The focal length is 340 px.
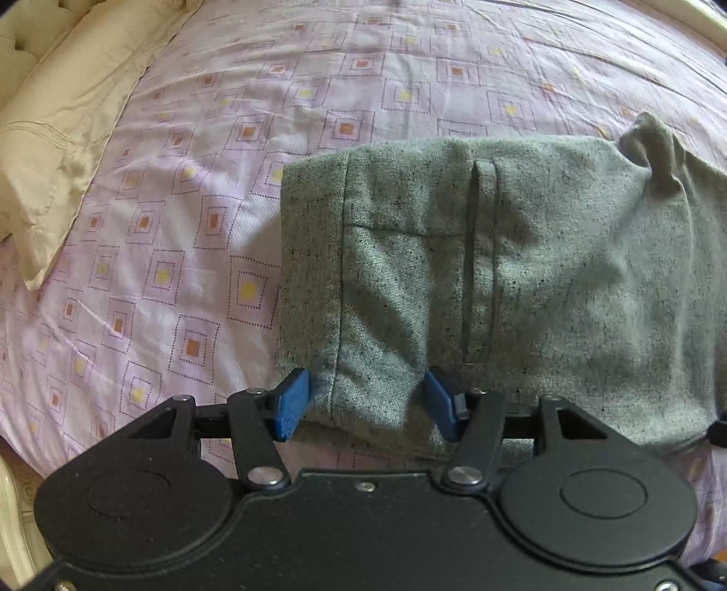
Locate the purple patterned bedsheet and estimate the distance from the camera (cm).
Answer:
(191,191), 22.7 cm

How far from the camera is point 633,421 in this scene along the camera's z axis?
0.463ft

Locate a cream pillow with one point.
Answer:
(59, 137)

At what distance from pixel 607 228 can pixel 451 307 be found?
0.109 m

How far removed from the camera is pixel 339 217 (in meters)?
0.173

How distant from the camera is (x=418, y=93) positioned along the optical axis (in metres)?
0.229

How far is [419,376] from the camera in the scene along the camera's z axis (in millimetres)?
155

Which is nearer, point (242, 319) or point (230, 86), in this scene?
point (242, 319)

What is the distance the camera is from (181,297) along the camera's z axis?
0.206 m

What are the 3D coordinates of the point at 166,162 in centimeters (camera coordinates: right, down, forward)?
(-17.3, -11.9, 24.2)

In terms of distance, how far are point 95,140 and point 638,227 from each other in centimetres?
53.6

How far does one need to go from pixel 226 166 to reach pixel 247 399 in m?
0.199

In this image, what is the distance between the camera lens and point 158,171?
0.794 feet

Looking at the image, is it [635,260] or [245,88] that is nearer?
[635,260]

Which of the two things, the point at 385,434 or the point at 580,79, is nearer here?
the point at 385,434

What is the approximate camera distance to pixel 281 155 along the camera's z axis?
8.89 inches

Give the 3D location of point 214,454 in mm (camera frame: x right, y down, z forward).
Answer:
(-89, 91, 170)

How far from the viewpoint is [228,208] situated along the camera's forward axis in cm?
21.6

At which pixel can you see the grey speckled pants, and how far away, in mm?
(500, 282), 157 mm

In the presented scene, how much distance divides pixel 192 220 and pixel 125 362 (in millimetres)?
115
